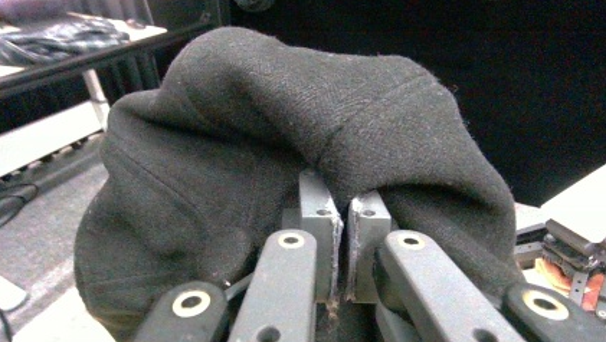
Is pixel (87,140) nearer than 4.3m to the camera or not? Answer in JSON.

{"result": true}

Find out if pixel (68,95) is farther than 3m from the camera
Answer in JSON.

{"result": false}

For pixel (7,142) and pixel (569,76), how much farther from the camera is the first? [metres] Answer in JSON.

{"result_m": 0.34}

Estimate how far pixel (9,125) lies from pixel (68,95) in the physical scene. [metres] Answer in JSON.

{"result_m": 0.31}

